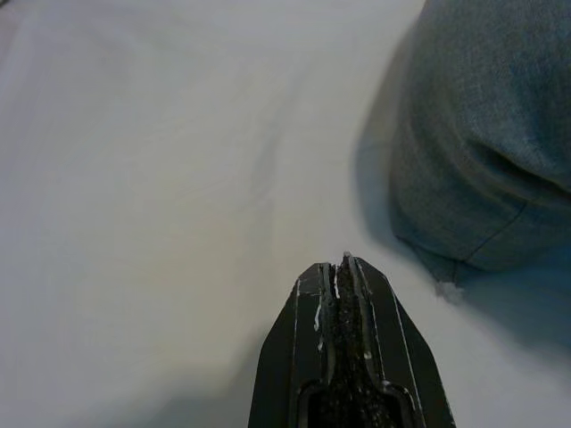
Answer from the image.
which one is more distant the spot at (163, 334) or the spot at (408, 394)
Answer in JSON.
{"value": "spot at (163, 334)"}

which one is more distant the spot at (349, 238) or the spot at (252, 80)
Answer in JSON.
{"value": "spot at (252, 80)"}

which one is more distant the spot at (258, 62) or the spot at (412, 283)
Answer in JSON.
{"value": "spot at (258, 62)"}

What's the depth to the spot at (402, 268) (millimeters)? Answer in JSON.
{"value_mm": 222}

